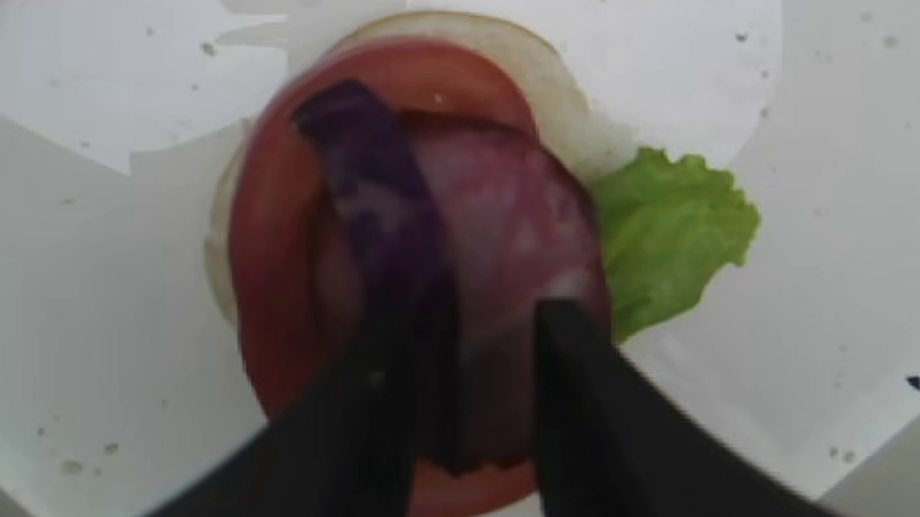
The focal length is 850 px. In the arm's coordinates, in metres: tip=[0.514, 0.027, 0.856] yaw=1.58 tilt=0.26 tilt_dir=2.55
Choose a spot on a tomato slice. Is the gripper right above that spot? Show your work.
Tomato slice: at (421, 74)
Where the gripper would land: (456, 308)
Offset right in the picture ≈ -0.004 m
Offset up in the picture ≈ 0.038 m
Picture right, in the arm's axes = (cos(yaw), sin(yaw)) = (cos(1.58), sin(1.58)) = (-0.009, 1.000)
Picture up, in the arm's axes = (-sin(yaw), cos(yaw)) = (-1.000, -0.009)
Move = offset right · picture right + offset up · picture up = -0.004 · (-0.009, 1.000) + 0.038 · (-1.000, -0.009) = (-0.038, -0.004) m
Goal = tip + move = (0.514, 0.027) + (-0.038, -0.004) = (0.476, 0.023) m
Length of the move = √((-0.038)² + (-0.004)²) = 0.038 m
Lined up (within 0.02 m)? 0.038 ≥ 0.02, so no
